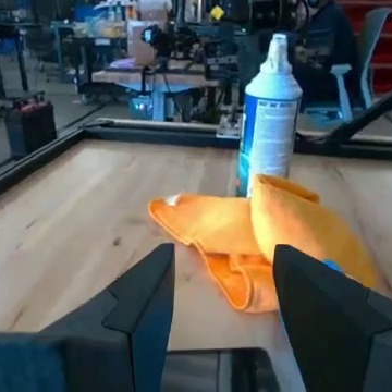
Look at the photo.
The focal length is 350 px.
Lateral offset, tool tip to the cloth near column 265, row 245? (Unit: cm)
right by 6.1 cm
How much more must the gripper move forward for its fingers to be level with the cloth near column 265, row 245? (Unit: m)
0.208 m
